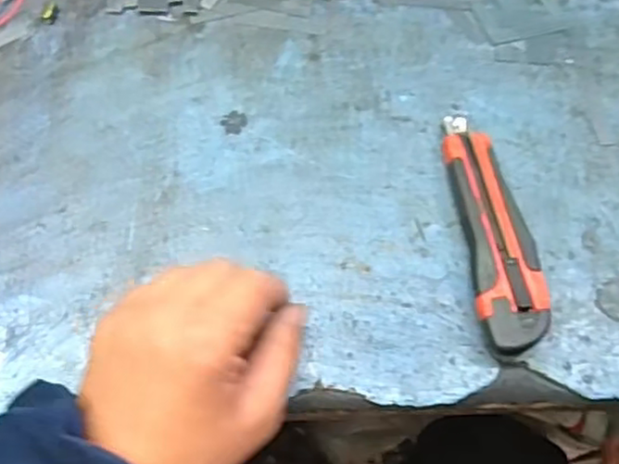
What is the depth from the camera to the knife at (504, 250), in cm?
40.4
